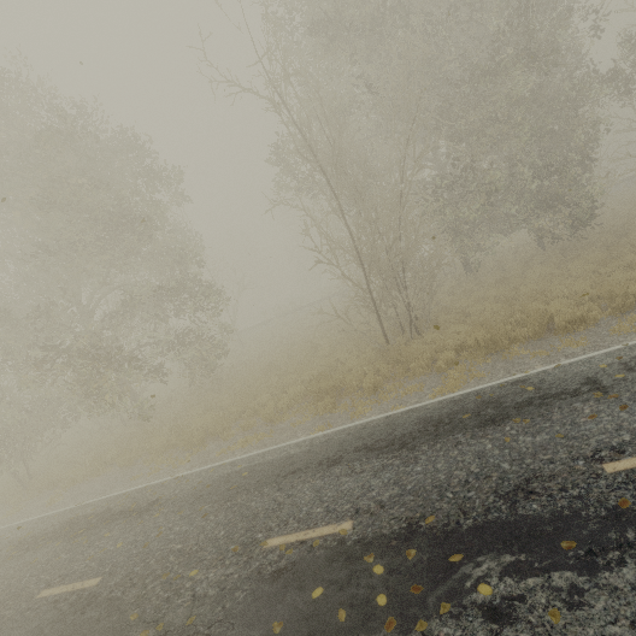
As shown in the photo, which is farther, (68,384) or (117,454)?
(117,454)

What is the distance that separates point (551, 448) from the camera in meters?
5.35

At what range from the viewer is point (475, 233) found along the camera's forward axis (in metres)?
18.7

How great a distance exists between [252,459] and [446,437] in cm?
509

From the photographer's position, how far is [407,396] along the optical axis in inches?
387

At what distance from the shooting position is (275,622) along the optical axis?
4.59 metres

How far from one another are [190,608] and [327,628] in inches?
91.6

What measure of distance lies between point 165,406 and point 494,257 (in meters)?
20.0

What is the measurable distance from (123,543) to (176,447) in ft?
19.2

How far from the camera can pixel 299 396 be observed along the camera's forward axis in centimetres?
1313

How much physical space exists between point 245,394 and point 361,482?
10.1m

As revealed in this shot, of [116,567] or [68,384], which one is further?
[68,384]

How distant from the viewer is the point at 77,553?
28.2 feet

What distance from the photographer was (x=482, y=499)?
5001mm

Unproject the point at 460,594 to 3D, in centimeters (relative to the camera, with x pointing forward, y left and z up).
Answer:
(391, -151, -292)

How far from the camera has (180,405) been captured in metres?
20.0

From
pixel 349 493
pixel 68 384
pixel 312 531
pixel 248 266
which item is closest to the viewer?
pixel 312 531

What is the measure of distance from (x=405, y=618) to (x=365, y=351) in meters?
11.7

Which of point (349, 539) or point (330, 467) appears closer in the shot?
point (349, 539)

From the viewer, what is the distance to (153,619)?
18.3 ft

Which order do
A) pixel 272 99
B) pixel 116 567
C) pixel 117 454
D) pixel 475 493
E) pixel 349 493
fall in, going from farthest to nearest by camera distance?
pixel 117 454, pixel 272 99, pixel 116 567, pixel 349 493, pixel 475 493
